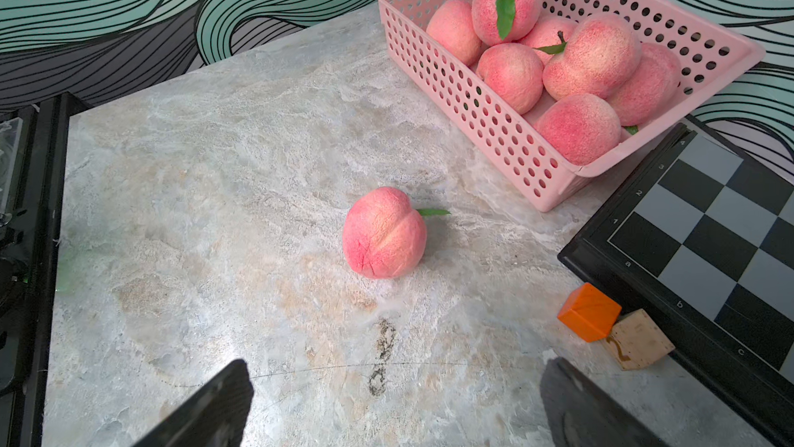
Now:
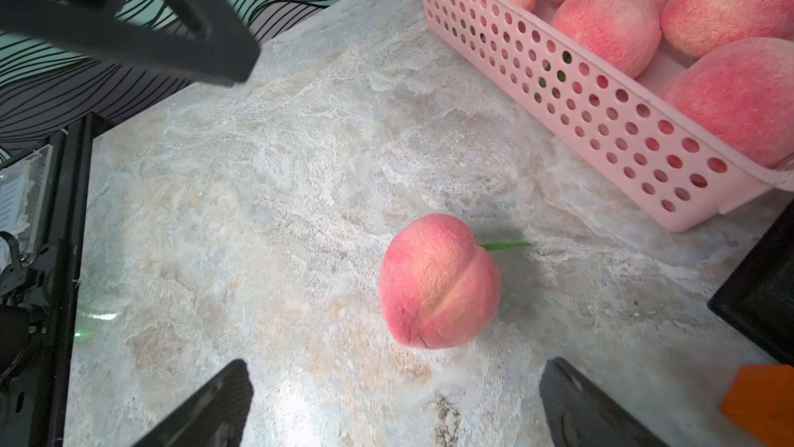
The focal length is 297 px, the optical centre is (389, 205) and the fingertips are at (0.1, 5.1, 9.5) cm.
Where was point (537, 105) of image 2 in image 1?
[463, 122]
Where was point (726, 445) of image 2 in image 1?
[558, 337]
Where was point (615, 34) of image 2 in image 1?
[503, 76]
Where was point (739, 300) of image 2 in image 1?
[572, 251]
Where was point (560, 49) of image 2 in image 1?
[474, 84]
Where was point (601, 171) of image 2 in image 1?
[502, 171]
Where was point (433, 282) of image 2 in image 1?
[381, 225]
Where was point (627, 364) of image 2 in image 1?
[507, 294]
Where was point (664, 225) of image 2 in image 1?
[537, 207]
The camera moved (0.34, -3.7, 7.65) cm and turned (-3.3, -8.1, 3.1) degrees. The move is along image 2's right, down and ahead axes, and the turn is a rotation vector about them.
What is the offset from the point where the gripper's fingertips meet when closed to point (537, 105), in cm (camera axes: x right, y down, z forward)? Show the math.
Same point in image 1: (463, 122)
Lens distortion: small
Without the rotation = (463, 122) rotated by (3.3, 8.1, -3.1) degrees = (506, 93)
Parallax in x = 506 - 537 = -31 px
Pixels from centre = 506 - 389 = 117 px
Depth = (focal length * move right - pixels from centre * move ahead) / parallax = (297 * 0.34 - 117 * 7.65) / (-31) = (100.98 - 895.05) / (-31) = -794.07 / (-31) = 25.6 cm
Right of the camera ≈ 12.7 cm
Down from the camera ≈ -8.1 cm
Offset = (right, down, depth) - fingertips = (12.7, -8.1, 25.6) - (0.1, 5.1, 9.5) = (12.6, -13.2, 16.1) cm
Between the fingers? no
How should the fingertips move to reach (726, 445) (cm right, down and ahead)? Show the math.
Same point in image 1: (558, 337)
Lens distortion: small
Without the rotation = (558, 337) rotated by (3.3, 8.1, -3.1) degrees = (621, 318)
Parallax in y = 318 - 445 = -127 px
Pixels from centre = 318 - 205 = 113 px
Depth = (focal length * move down - pixels from centre * move ahead) / parallax = (297 * (-3.7) - 113 * 7.65) / (-127) = (-1098.9 - 864.45) / (-127) = -1963.35 / (-127) = 15.5 cm
Right of the camera ≈ 17.6 cm
Down from the camera ≈ 11.8 cm
Offset = (right, down, depth) - fingertips = (17.6, 11.8, 15.5) - (0.1, 5.1, 9.5) = (17.5, 6.7, 6.0) cm
Between the fingers? no
